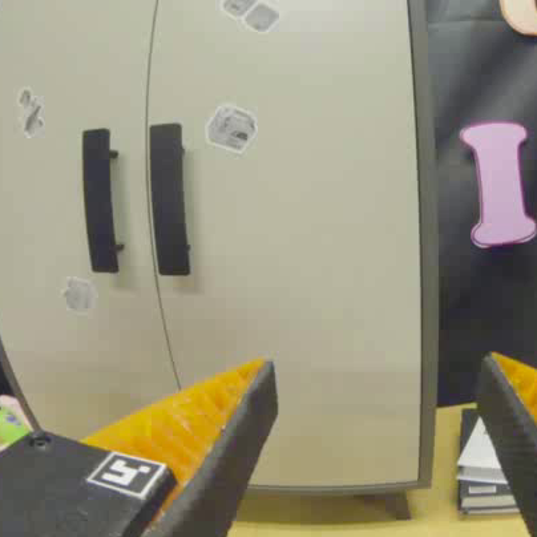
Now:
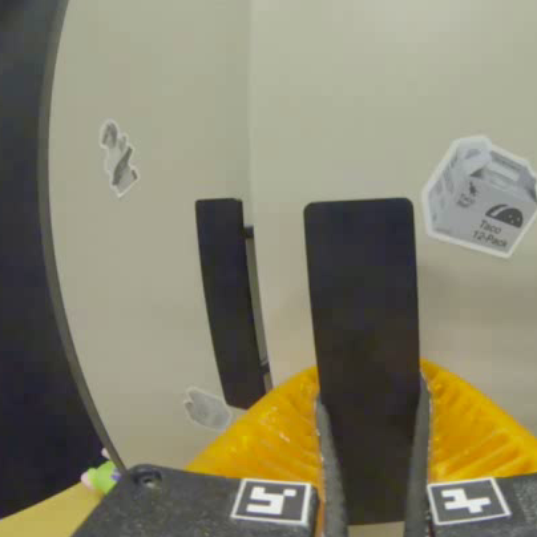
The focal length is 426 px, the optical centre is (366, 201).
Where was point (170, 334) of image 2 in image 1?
[56, 235]
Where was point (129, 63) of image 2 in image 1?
[43, 49]
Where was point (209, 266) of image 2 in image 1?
[87, 172]
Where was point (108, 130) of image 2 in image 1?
[24, 94]
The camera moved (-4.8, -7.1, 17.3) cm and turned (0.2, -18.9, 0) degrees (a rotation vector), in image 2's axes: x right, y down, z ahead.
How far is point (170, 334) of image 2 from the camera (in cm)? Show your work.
Same point in image 1: (56, 235)
Lens distortion: too large to triangulate
Estimated depth ~ 28.6 cm
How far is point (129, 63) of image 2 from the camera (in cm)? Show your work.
Same point in image 1: (43, 49)
Lens distortion: too large to triangulate
Estimated depth ~ 28.2 cm
